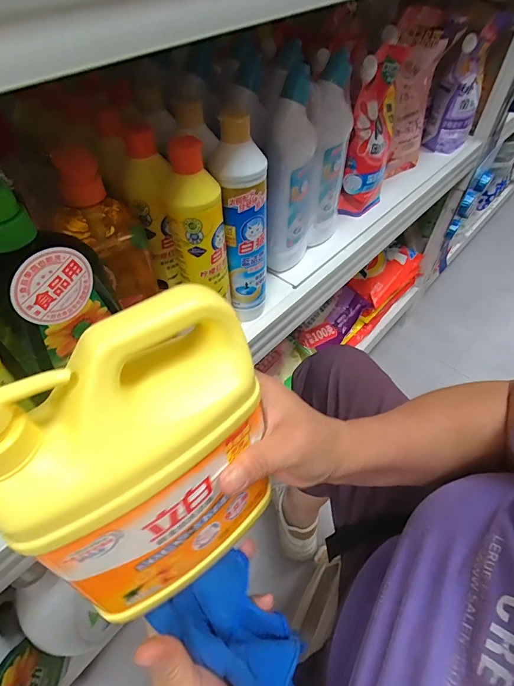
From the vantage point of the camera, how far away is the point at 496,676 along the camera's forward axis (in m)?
0.189

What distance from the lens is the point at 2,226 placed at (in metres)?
0.251

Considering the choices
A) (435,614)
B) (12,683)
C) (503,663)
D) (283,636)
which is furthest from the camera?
(12,683)

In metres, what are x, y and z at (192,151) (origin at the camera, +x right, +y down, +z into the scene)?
(-0.055, -0.163, 0.326)

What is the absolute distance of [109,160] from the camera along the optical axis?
1.215ft

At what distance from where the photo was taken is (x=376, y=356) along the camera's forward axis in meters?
1.160

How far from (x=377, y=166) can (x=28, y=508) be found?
2.135ft

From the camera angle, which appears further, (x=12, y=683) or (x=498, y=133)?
(x=498, y=133)

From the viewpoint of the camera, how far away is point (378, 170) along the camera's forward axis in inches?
24.66

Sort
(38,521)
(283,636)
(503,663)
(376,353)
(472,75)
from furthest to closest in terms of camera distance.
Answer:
(376,353), (472,75), (283,636), (503,663), (38,521)

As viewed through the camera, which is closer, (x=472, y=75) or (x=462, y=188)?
(x=472, y=75)

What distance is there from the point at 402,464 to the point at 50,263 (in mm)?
295

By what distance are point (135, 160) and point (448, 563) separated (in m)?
0.404

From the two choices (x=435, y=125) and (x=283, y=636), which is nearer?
(x=283, y=636)

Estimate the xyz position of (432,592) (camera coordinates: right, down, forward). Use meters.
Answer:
(0.111, 0.157, 0.242)

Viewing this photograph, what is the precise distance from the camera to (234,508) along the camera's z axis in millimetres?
270

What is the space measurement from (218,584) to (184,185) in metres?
0.339

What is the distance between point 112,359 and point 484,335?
142.0 cm

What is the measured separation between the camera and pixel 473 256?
157.0 cm

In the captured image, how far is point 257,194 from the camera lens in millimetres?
386

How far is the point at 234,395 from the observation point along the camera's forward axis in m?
0.207

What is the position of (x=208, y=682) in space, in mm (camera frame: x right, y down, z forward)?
(-32, 225, 255)

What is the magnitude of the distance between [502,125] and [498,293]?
0.717 meters
